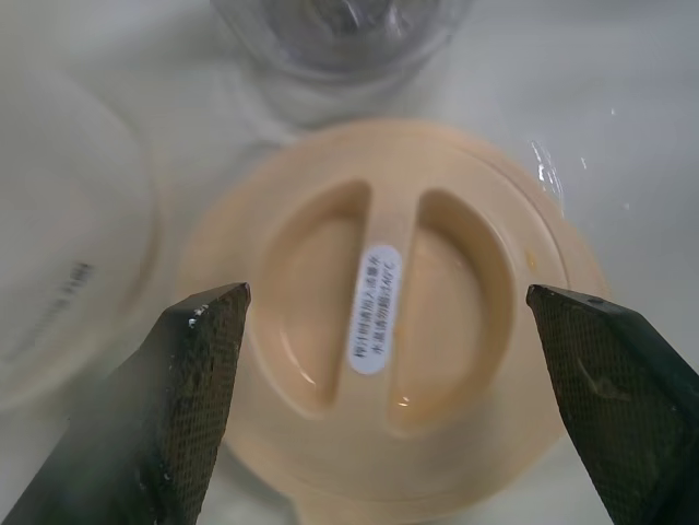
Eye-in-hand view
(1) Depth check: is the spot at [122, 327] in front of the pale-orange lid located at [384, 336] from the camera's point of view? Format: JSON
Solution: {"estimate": false}
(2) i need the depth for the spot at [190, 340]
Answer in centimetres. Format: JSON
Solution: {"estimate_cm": 6.6}
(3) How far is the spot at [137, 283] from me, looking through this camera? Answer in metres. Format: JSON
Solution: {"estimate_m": 0.158}
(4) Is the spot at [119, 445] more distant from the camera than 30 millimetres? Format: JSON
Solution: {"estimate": true}
